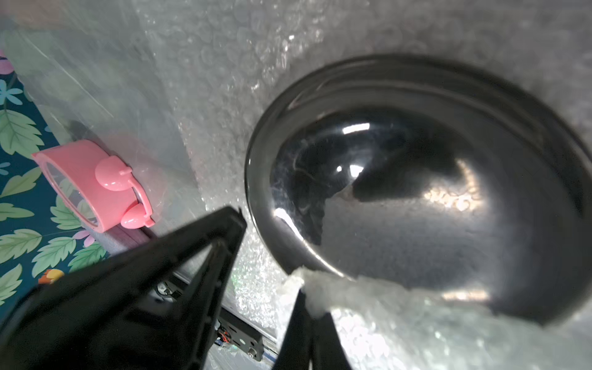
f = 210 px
1. Is the distance from the camera to the spot at pixel <121, 82> smaller than the distance from the camera to the spot at pixel <326, 207>?
Nope.
2. Work out how far the plate @ <416, 192> is from the camera's viewpoint. Round it.
10 cm from the camera.
3. Say which is more distant from the camera: the spot at pixel <485, 62> or the spot at pixel <463, 261>.
The spot at pixel <463, 261>, I'd say.
4. Which is nearer in depth, the spot at pixel <256, 21> or the spot at pixel <139, 123>?
That would be the spot at pixel <256, 21>.
5. Depth estimate for the spot at pixel <373, 209>, please. Round it.
11 cm, roughly.
